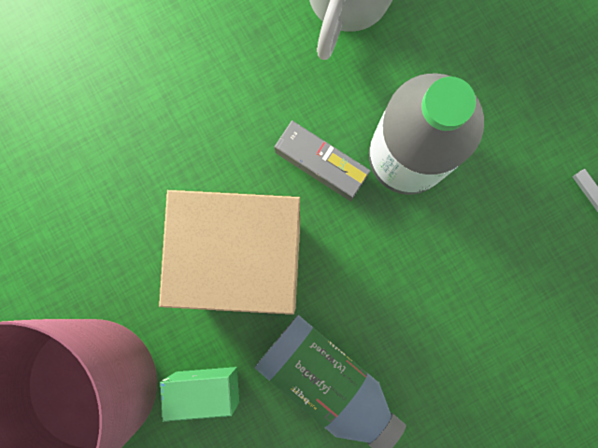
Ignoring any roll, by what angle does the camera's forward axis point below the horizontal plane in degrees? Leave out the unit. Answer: 85
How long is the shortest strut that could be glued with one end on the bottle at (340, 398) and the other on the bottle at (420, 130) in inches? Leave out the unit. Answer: 4.9
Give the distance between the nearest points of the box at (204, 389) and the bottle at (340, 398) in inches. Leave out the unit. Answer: 0.6
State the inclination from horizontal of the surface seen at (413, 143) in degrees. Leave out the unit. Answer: 61
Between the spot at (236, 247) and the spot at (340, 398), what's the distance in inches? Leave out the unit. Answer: 6.8
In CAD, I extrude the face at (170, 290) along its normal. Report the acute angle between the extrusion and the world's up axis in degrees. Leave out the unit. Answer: 0
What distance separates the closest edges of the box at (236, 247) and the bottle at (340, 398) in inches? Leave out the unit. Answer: 0.2
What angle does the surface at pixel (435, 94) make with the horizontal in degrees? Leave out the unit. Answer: 0
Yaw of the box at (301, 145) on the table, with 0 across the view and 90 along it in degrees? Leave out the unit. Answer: 33
